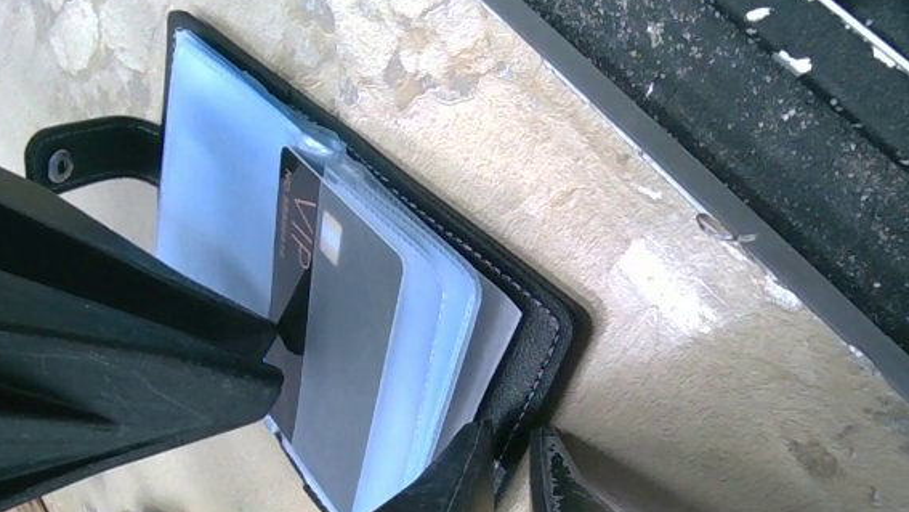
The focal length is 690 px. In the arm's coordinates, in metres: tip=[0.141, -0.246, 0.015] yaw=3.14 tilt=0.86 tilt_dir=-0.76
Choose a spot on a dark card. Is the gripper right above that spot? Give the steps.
Dark card: at (347, 339)
Going straight down, the gripper lands at: (531, 432)
Gap right in the image ≈ -0.046 m
Gap up in the image ≈ 0.016 m
Image right, in the arm's axes = (cos(yaw), sin(yaw)) = (cos(3.14), sin(3.14)) = (-1.000, 0.002)
Image up, in the arm's axes = (-sin(yaw), cos(yaw)) = (-0.002, -1.000)
Move = gap right × image right + gap up × image up = -0.046 × (-1.000, 0.002) + 0.016 × (-0.002, -1.000) = (0.046, -0.016) m
Target = tip + move = (0.141, -0.246) + (0.046, -0.016) = (0.187, -0.262) m
Distance to move = √(0.046² + (-0.016)²) = 0.049 m
Lined up (within 0.02 m)? 0.049 ≥ 0.02, so no
